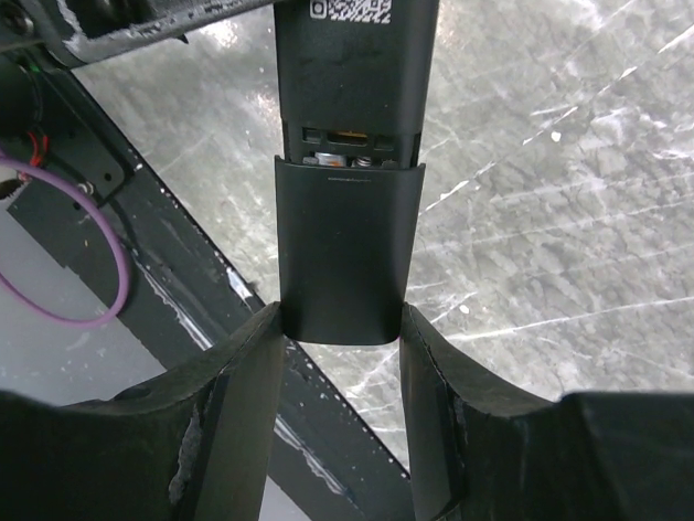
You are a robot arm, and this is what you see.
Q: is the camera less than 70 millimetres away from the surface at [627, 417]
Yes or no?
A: Yes.
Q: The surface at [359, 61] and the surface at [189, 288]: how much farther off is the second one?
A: 267 millimetres.
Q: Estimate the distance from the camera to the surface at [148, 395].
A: 72 millimetres.
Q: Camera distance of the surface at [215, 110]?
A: 319 millimetres.
